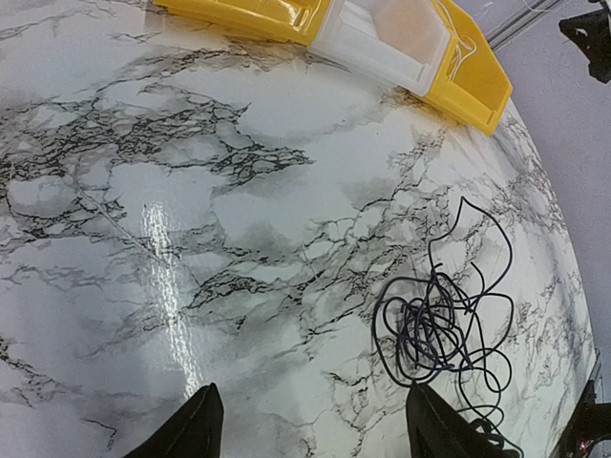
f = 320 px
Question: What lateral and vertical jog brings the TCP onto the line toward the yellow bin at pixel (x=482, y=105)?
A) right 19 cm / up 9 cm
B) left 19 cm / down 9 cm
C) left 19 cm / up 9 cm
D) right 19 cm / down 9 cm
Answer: A

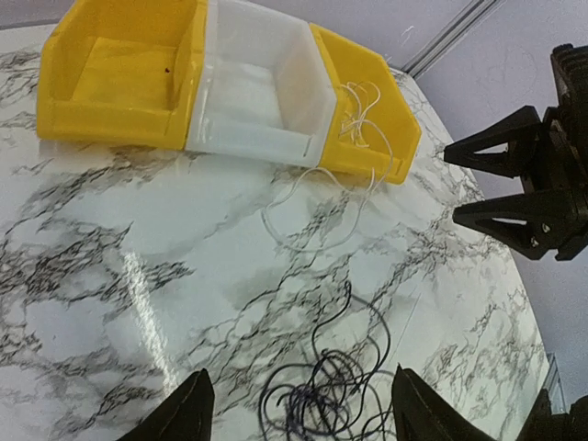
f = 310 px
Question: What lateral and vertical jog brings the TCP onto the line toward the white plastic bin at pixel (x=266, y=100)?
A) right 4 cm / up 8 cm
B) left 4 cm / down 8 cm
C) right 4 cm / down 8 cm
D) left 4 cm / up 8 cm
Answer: D

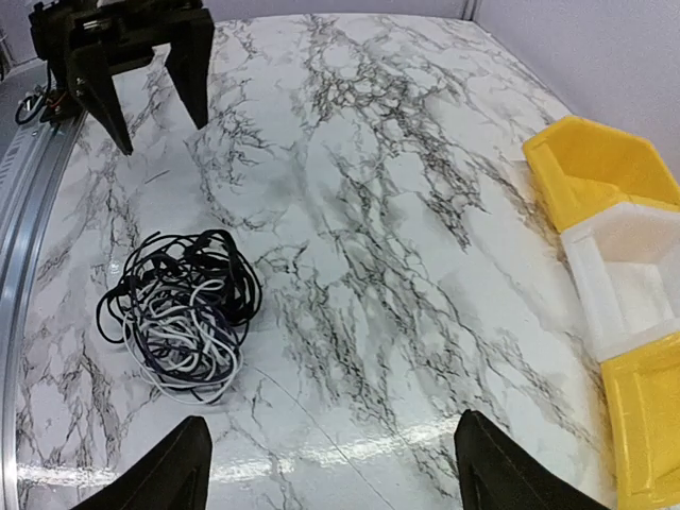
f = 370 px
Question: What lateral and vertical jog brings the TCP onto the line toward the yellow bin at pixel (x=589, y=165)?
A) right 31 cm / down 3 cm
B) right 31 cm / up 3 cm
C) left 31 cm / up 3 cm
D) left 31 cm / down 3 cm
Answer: B

